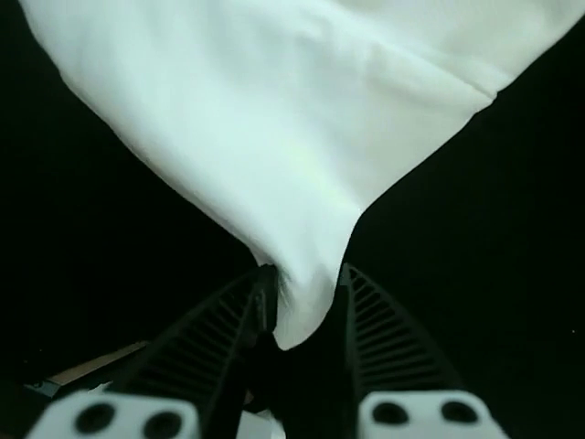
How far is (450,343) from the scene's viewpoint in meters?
0.181

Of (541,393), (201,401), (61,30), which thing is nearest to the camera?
(201,401)

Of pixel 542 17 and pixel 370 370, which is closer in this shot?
pixel 370 370

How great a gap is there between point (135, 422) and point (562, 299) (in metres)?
0.172

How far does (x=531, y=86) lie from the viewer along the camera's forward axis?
0.141 m

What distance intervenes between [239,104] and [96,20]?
0.161 feet

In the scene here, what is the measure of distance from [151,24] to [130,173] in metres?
0.053

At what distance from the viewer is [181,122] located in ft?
0.449

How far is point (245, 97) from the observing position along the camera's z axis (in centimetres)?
13.8

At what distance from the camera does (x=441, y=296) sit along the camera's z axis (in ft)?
0.566

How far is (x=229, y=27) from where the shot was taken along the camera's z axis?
0.424 feet

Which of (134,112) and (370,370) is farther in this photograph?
(134,112)

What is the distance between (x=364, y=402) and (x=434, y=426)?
0.49 inches

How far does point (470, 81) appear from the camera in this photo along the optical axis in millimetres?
135

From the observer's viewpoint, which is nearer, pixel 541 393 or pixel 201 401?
pixel 201 401

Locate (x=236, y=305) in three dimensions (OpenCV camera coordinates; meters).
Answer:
(-0.014, 0.025, 0.112)

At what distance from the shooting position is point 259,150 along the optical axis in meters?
0.143

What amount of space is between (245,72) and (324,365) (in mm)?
128

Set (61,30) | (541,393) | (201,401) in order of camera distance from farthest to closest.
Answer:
(541,393) → (61,30) → (201,401)

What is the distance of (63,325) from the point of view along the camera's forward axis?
17.9cm

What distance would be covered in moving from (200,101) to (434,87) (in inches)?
3.00

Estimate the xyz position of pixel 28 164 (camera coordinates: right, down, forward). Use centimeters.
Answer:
(-9.5, -1.8, 15.2)

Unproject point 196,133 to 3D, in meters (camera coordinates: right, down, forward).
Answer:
(-0.031, -0.027, 0.138)
